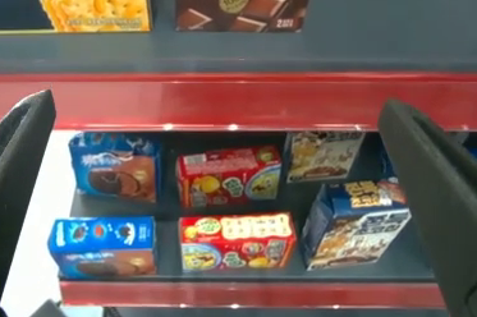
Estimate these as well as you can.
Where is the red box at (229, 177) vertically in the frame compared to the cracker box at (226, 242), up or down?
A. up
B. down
A
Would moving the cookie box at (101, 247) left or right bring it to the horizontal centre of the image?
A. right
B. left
A
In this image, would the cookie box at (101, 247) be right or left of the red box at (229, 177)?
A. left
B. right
A
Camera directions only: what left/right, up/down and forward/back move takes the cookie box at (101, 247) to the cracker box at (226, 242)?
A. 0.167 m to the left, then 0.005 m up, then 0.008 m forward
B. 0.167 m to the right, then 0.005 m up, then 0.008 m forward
B
